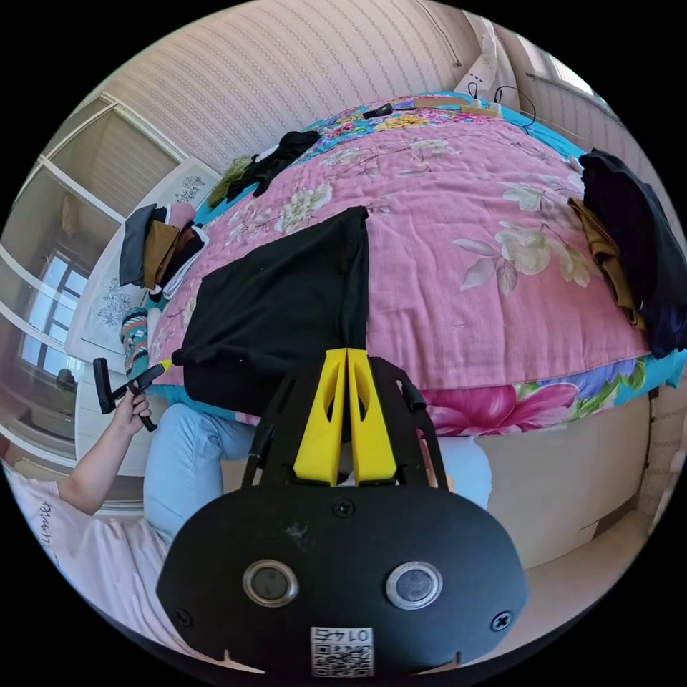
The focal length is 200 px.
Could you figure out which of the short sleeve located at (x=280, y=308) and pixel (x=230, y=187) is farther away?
pixel (x=230, y=187)

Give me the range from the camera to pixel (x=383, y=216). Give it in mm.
about 281 millimeters

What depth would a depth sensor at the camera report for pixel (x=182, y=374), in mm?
about 425 millimeters

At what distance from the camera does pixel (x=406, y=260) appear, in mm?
about 239 millimeters

